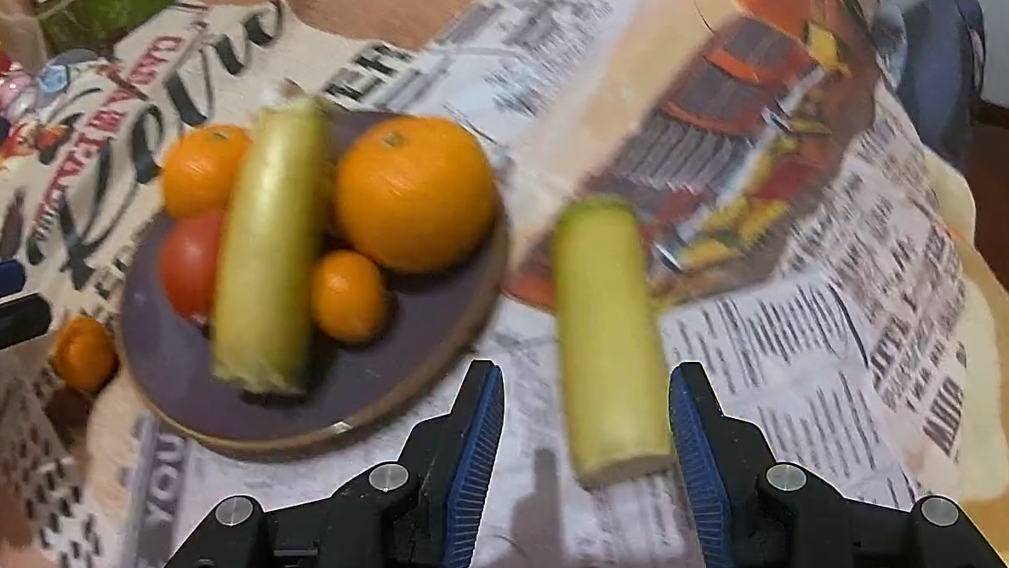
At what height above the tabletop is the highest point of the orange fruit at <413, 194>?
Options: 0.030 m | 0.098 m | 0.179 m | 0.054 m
0.054 m

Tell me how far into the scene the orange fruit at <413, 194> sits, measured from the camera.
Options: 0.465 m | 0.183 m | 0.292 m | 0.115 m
0.183 m

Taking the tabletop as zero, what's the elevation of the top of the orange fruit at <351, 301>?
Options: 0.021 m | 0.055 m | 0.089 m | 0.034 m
0.034 m

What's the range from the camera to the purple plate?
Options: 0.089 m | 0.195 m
0.195 m

